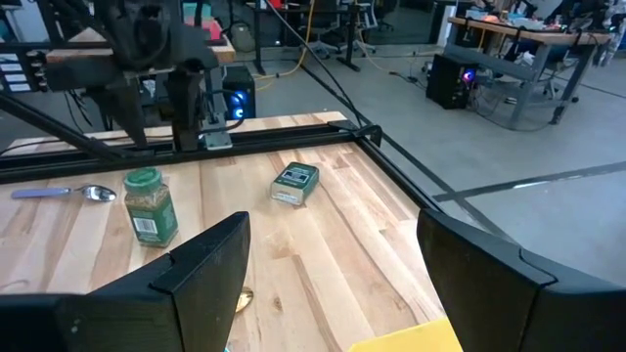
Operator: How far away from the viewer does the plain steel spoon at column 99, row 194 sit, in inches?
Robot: 20.7 inches
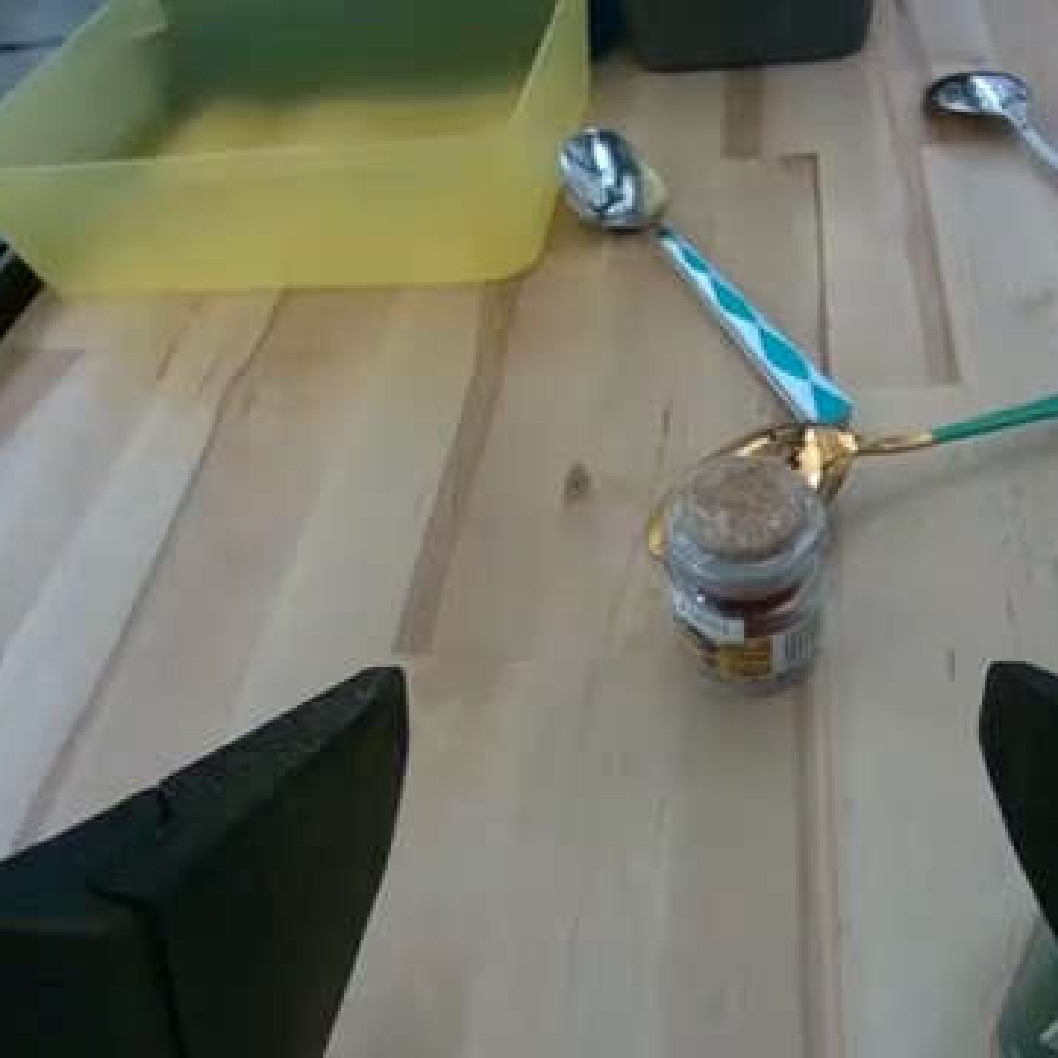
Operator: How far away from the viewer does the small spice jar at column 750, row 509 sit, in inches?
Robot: 8.7 inches
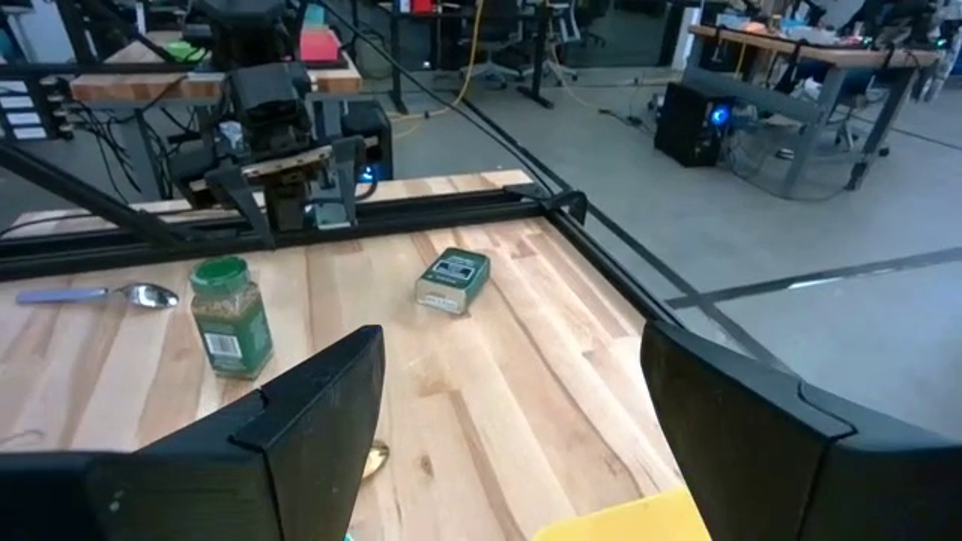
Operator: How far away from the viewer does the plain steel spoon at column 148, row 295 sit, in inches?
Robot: 20.7 inches
